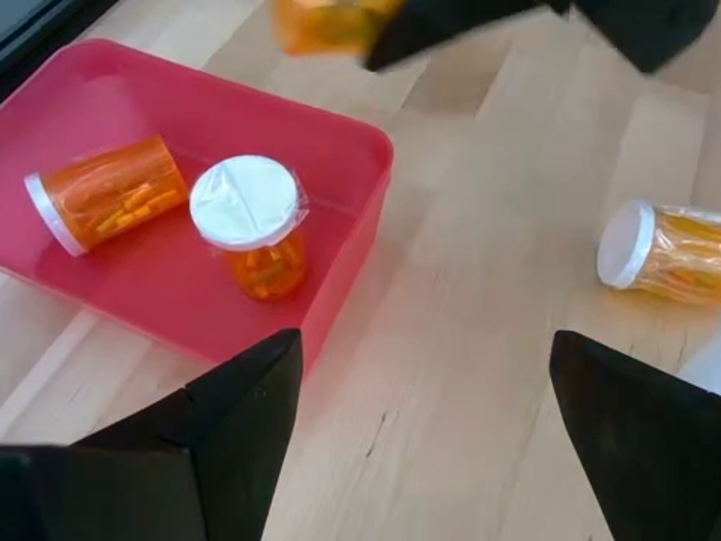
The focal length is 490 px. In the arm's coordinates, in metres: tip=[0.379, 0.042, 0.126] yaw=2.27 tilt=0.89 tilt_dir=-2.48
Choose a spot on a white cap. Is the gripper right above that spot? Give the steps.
White cap: at (245, 196)
Going straight down, the gripper lands at: (391, 464)
Error right in the picture ≈ -0.066 m
Error up in the picture ≈ 0.093 m
Picture right, in the arm's axes = (cos(yaw), sin(yaw)) = (cos(2.27), sin(2.27)) = (-0.644, 0.765)
Picture up, in the arm's axes = (-sin(yaw), cos(yaw)) = (-0.765, -0.644)
Move = error right × picture right + error up × picture up = -0.066 × (-0.644, 0.765) + 0.093 × (-0.765, -0.644) = (-0.029, -0.110) m
New position = tip + move = (0.379, 0.042) + (-0.029, -0.110) = (0.350, -0.068) m
Length of the move = √((-0.029)² + (-0.110)²) = 0.114 m
Lined up (within 0.02 m)? 0.114 ≥ 0.02, so no
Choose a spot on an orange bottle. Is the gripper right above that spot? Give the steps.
Orange bottle: at (114, 190)
Going straight down, the gripper lands at: (391, 464)
Error right in the picture ≈ -0.143 m
Error up in the picture ≈ 0.123 m
Picture right, in the arm's axes = (cos(yaw), sin(yaw)) = (cos(2.27), sin(2.27)) = (-0.644, 0.765)
Picture up, in the arm's axes = (-sin(yaw), cos(yaw)) = (-0.765, -0.644)
Move = error right × picture right + error up × picture up = -0.143 × (-0.644, 0.765) + 0.123 × (-0.765, -0.644) = (-0.002, -0.189) m
New position = tip + move = (0.379, 0.042) + (-0.002, -0.189) = (0.377, -0.147) m
Length of the move = √((-0.002)² + (-0.189)²) = 0.189 m
Lined up (within 0.02 m)? 0.189 ≥ 0.02, so no
